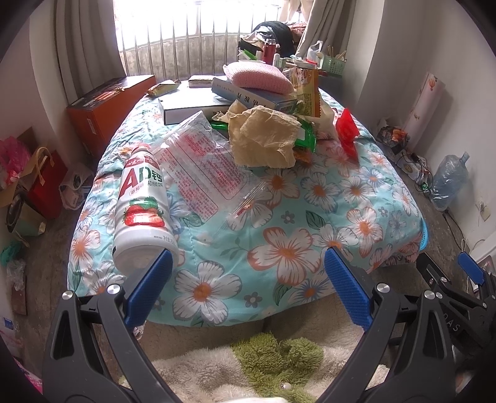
The gripper is over the white strawberry-drink bottle @ column 142, row 204 and must go to the red packet @ column 347, row 130. Which way across the image should it move, left or right?
=> Right.
To guide a person at the camera from the white strawberry-drink bottle @ column 142, row 204 to the red packet @ column 347, row 130, do I say go left or right?
=> Right.
